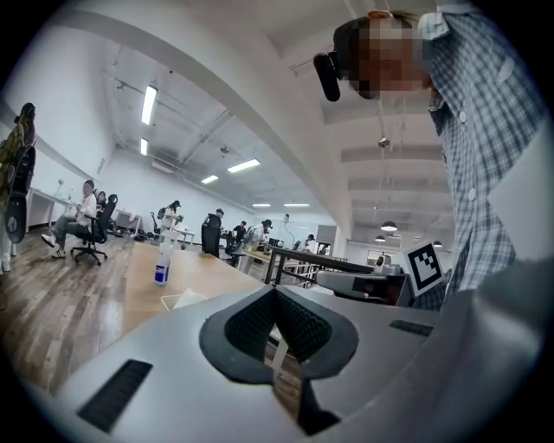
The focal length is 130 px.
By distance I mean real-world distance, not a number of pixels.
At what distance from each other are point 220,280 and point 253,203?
6.008m

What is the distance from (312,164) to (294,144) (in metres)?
0.557

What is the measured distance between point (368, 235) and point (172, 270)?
24.201 feet

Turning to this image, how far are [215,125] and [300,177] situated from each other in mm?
2615

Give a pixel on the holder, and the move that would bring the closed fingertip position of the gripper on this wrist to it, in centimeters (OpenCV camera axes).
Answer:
(180, 300), offset (-28.9, 18.3, 19.0)

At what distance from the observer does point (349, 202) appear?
4.959 meters

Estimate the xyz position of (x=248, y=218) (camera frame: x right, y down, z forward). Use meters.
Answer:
(-1.520, -0.148, 7.317)

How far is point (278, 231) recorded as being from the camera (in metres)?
6.289

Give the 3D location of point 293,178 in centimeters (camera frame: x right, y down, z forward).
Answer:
(68.9, -168.1, 498.7)

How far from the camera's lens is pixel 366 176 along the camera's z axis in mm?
3778

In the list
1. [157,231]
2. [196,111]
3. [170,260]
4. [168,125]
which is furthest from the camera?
[157,231]

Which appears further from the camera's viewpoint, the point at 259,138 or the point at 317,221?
the point at 317,221

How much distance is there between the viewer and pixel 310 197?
5.950 meters

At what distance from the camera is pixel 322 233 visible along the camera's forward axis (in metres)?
5.668

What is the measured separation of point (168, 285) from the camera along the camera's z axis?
45.5 centimetres

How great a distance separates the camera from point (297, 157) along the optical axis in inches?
62.27

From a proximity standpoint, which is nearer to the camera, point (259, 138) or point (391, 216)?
point (259, 138)

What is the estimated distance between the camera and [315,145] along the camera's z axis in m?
2.008
